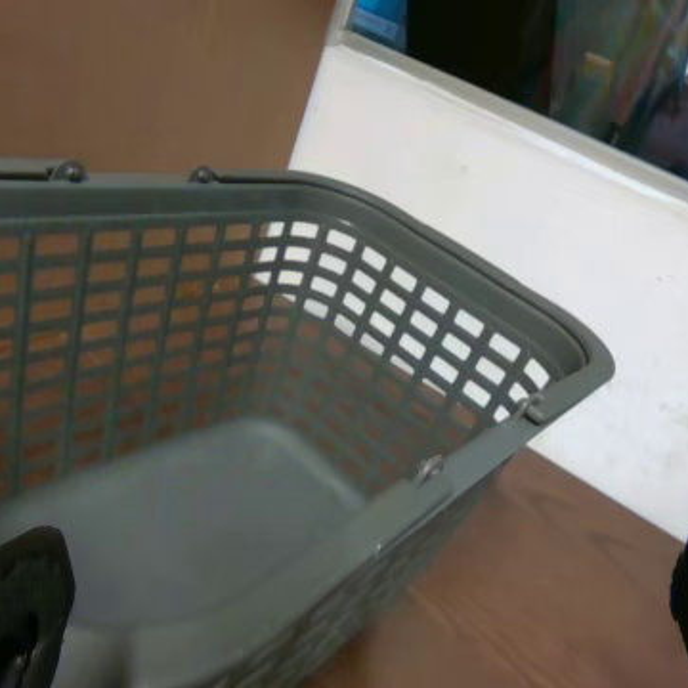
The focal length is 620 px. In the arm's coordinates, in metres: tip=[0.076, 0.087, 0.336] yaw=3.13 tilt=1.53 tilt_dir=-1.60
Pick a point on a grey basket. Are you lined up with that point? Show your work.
Grey basket: pixel (201, 369)
Spot straight below the gripper: below the picture
Offset right in the picture ≈ -0.062 m
Offset up in the picture ≈ 0.372 m
Picture right, in the arm's axes = (cos(yaw), sin(yaw)) = (cos(3.13), sin(3.13)) = (-1.000, 0.012)
Picture up, in the arm's axes = (-sin(yaw), cos(yaw)) = (-0.012, -1.000)
Move = offset right × picture right + offset up × picture up = -0.062 × (-1.000, 0.012) + 0.372 × (-0.012, -1.000) = (0.058, -0.373) m
Goal = tip + move = (0.076, 0.087) + (0.058, -0.373) = (0.134, -0.286) m
Length of the move = √(0.058² + (-0.373)²) = 0.377 m
Lined up (within 0.02 m)? 0.377 ≥ 0.02, so no
